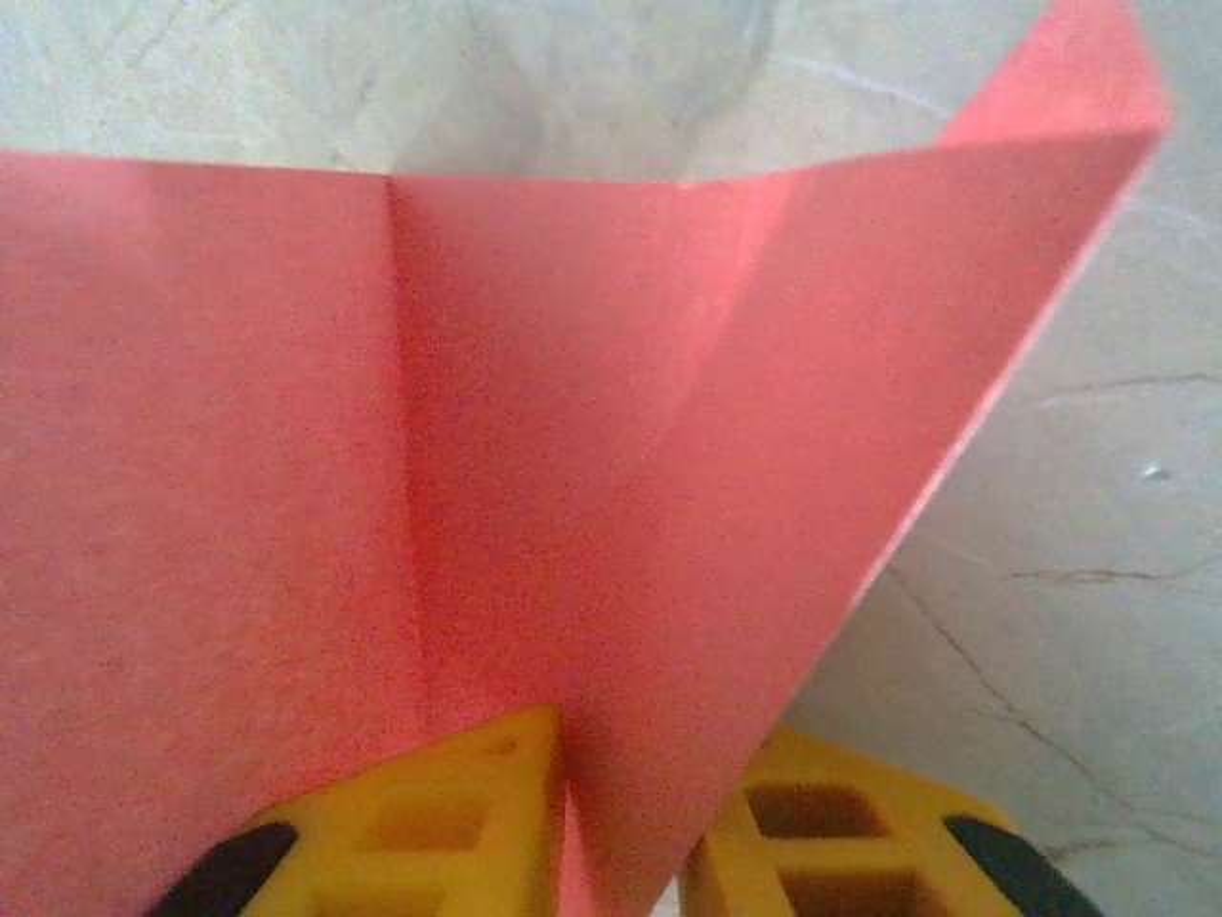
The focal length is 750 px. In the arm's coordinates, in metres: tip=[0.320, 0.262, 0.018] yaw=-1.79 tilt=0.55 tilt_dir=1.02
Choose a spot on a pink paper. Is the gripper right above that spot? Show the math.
Pink paper: pixel (571, 480)
Going straight down, the gripper lands at: (614, 744)
Gap right in the picture ≈ -0.005 m
Gap up in the picture ≈ 0.033 m
Picture right, in the arm's axes = (cos(yaw), sin(yaw)) = (cos(-1.79), sin(-1.79)) = (-0.217, -0.976)
Picture up, in the arm's axes = (-sin(yaw), cos(yaw)) = (0.976, -0.217)
Move = gap right × picture right + gap up × picture up = -0.005 × (-0.217, -0.976) + 0.033 × (0.976, -0.217) = (0.033, -0.002) m
Target = tip + move = (0.320, 0.262) + (0.033, -0.002) = (0.353, 0.260) m
Length of the move = √(0.033² + (-0.002)²) = 0.033 m
Lined up (within 0.02 m)? 0.033 ≥ 0.02, so no
